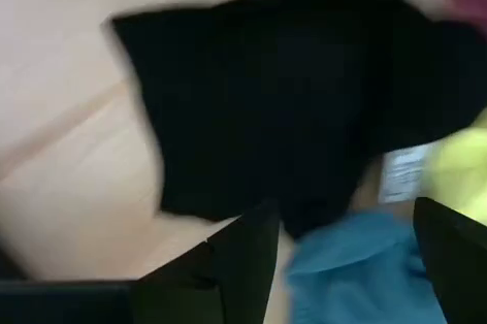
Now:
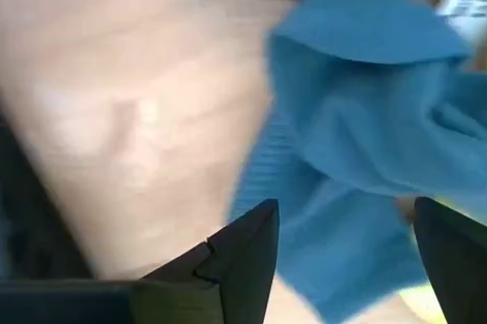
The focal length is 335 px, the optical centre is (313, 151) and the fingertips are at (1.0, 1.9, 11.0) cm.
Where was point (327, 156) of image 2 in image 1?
[343, 316]
